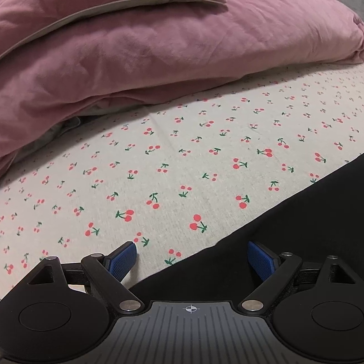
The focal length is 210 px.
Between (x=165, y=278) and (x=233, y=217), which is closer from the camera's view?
(x=165, y=278)

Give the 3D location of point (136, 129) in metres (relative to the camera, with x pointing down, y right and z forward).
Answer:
(-0.074, -0.064, 0.282)

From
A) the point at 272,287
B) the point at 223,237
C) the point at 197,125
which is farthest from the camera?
the point at 197,125

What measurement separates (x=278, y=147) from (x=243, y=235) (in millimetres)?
126

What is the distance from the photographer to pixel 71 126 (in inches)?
12.58

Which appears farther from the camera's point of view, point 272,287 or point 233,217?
point 233,217

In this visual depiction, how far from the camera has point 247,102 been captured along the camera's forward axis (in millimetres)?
290

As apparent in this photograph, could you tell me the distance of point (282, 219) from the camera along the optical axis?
0.462ft

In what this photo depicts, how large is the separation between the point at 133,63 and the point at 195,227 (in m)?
0.232

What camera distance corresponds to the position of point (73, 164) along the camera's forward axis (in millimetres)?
254

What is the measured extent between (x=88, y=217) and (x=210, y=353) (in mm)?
182

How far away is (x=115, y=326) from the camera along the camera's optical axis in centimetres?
4.9

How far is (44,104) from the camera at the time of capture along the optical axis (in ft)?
0.766

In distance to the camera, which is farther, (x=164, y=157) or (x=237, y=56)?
(x=237, y=56)

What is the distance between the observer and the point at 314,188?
0.513ft

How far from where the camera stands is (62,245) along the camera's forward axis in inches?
6.85

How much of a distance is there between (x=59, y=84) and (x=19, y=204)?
17.0cm

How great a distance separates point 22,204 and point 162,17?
332 mm

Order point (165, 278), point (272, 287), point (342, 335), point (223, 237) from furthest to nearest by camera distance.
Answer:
point (223, 237) → point (165, 278) → point (272, 287) → point (342, 335)

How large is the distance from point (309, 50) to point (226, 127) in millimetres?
333

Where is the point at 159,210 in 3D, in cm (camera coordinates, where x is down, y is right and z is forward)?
(2.5, -2.0, 18.5)

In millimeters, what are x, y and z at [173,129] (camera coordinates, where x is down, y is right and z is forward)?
(-69, -11, 266)

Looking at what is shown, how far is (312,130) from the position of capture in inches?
9.03
